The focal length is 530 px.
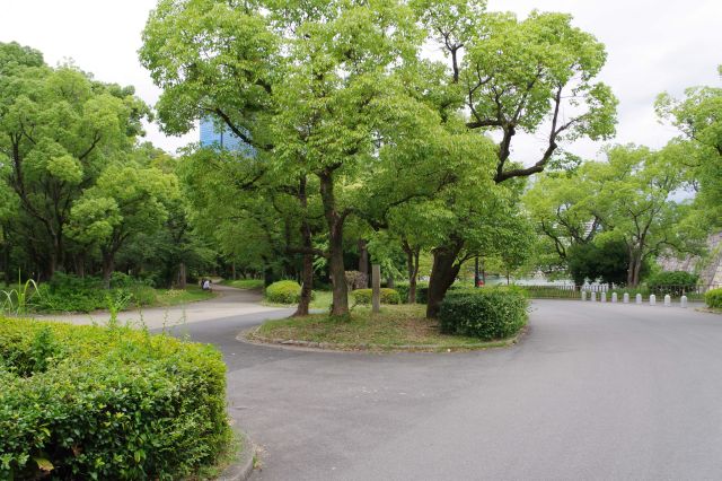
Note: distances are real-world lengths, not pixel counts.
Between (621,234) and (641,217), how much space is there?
72.1 inches

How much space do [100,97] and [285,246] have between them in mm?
12536

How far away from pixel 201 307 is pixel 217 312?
145 inches

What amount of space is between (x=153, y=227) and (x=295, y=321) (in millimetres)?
13601

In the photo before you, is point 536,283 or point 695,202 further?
point 536,283

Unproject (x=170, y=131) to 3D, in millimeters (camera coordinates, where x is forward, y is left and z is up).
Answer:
(13195, 4714, 2700)

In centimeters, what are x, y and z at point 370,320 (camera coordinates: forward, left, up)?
(1423, -26, -213)

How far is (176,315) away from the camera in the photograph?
21219 mm

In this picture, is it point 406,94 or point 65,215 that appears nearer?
point 406,94

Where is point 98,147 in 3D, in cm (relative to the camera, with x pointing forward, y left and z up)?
(2281, 1125, 399)

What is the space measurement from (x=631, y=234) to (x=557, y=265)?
332 inches

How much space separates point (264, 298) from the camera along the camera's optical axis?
3247 cm

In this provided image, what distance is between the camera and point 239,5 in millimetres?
12234

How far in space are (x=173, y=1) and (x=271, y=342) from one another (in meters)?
8.11

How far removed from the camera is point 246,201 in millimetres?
14055

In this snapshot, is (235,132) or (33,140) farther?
(33,140)

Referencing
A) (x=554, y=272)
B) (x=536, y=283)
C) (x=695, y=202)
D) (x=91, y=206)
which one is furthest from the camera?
(x=536, y=283)

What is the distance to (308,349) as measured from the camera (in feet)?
37.9

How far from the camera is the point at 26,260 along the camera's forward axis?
3466cm

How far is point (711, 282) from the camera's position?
35.9 metres

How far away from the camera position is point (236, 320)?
18.9 meters

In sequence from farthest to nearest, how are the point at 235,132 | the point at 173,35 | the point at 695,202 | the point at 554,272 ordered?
1. the point at 554,272
2. the point at 695,202
3. the point at 235,132
4. the point at 173,35

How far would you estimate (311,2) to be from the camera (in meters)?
11.9
